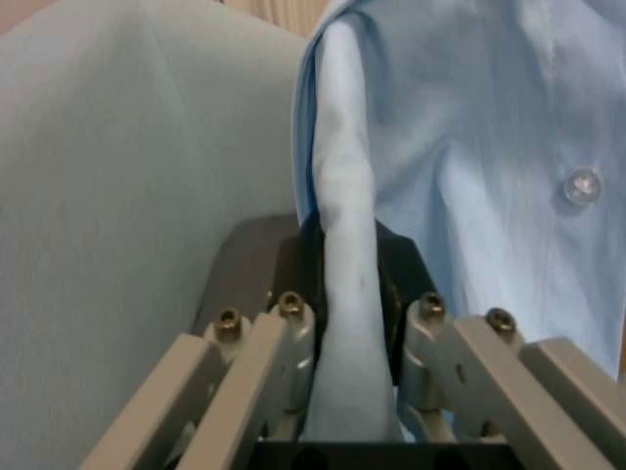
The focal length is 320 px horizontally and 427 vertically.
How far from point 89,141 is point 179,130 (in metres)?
0.150

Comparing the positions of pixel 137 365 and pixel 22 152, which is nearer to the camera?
pixel 22 152

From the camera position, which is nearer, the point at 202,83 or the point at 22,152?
the point at 22,152

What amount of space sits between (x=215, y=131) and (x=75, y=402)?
0.368 meters

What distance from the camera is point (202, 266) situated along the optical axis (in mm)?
626

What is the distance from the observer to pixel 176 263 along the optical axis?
562mm

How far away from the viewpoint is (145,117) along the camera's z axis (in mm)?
490

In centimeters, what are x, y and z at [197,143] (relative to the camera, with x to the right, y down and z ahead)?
(-20.6, -12.6, 57.3)

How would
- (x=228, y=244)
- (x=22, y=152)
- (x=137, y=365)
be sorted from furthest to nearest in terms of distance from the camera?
(x=228, y=244) > (x=137, y=365) > (x=22, y=152)

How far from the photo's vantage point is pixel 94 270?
0.420m

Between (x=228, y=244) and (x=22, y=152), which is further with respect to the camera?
(x=228, y=244)

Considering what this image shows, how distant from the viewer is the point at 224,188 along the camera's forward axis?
64.3 centimetres

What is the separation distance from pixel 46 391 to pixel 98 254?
0.133 meters

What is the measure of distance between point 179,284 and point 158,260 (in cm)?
5.9

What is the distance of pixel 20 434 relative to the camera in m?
0.345

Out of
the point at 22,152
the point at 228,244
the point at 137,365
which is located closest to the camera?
the point at 22,152

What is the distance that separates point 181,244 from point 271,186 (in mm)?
190

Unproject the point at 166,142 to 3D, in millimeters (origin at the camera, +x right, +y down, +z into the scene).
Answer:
(-240, -117, 527)

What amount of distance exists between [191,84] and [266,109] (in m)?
0.127

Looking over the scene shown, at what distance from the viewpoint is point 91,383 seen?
416 mm

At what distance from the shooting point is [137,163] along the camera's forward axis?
0.481 m

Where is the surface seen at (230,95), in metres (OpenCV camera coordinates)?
(-0.136, -0.178, 0.534)

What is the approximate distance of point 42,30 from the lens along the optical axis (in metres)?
0.397
